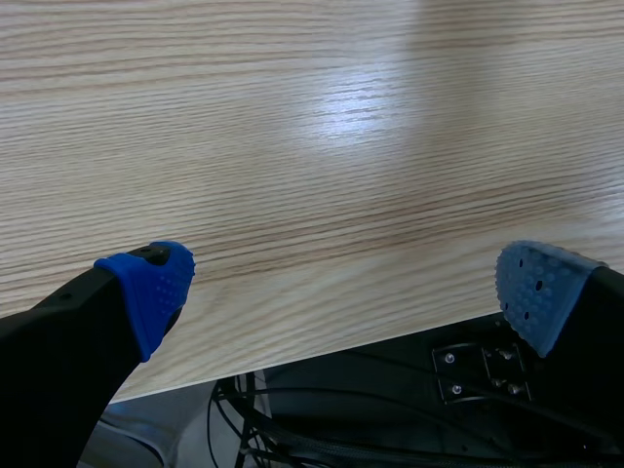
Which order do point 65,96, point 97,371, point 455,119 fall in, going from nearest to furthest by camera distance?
point 97,371
point 65,96
point 455,119

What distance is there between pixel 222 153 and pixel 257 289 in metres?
0.058

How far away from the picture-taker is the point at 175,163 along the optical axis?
0.156m

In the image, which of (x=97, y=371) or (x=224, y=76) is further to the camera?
(x=224, y=76)

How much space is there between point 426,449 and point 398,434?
14 millimetres

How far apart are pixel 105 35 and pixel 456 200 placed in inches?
6.55

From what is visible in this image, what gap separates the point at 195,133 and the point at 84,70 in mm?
52

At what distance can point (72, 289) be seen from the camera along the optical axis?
0.078m

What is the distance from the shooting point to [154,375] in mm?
144

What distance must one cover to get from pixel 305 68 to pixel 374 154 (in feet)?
0.162

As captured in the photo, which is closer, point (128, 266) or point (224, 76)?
point (128, 266)

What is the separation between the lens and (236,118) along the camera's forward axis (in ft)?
0.532

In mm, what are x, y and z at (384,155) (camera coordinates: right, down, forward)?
(31, -38, 169)

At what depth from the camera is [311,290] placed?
15.7 centimetres

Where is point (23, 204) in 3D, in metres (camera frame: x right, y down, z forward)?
(-0.112, -0.014, 0.146)

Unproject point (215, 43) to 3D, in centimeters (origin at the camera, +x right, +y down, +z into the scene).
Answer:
(-4.3, -8.7, 16.6)

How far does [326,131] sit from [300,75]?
28 millimetres

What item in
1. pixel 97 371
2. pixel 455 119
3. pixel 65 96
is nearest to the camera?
pixel 97 371

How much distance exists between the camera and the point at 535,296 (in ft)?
0.306

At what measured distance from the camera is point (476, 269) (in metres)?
0.168

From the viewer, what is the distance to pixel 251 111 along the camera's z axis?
0.164 meters

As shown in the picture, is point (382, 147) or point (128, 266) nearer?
point (128, 266)

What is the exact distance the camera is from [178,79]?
0.161m
